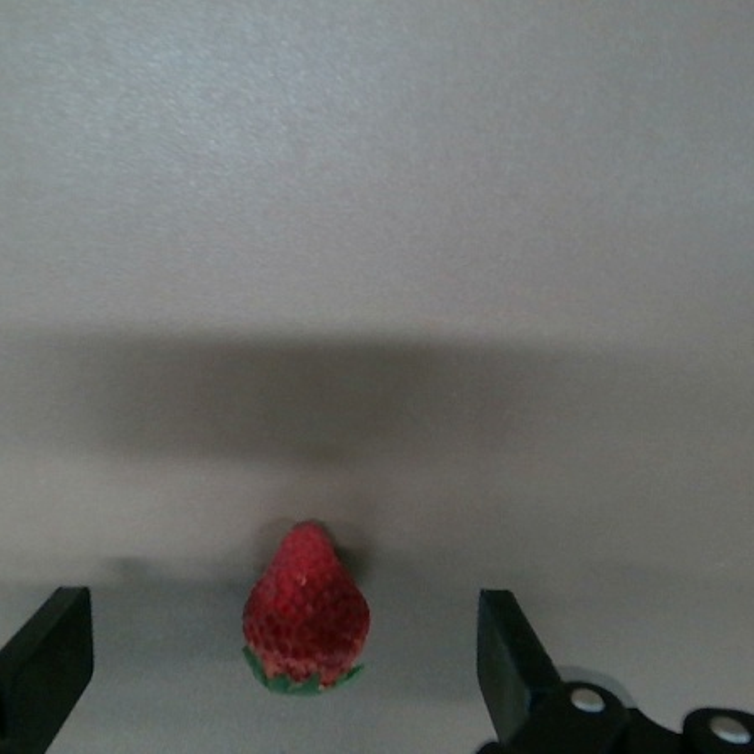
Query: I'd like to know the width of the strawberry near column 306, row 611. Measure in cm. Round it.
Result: 3 centimetres.
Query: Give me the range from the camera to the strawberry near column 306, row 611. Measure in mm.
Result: 153 millimetres.
